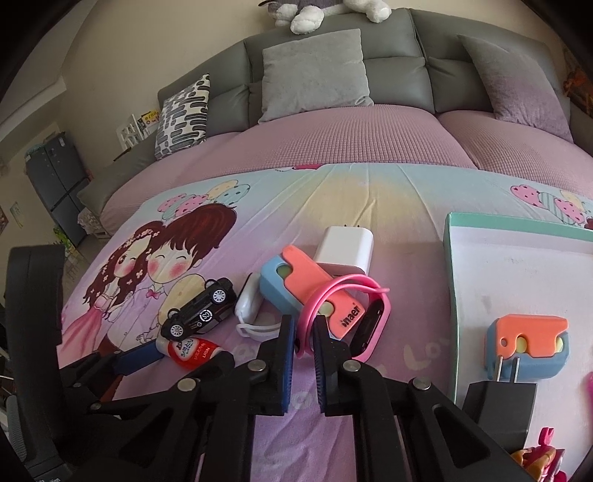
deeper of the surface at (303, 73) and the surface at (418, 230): the surface at (303, 73)
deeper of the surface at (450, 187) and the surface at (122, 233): the surface at (122, 233)
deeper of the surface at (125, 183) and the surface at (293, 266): the surface at (125, 183)
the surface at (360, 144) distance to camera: 37.3 cm
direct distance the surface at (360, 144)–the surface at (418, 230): 26.6 cm
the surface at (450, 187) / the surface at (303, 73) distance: 68.7 cm
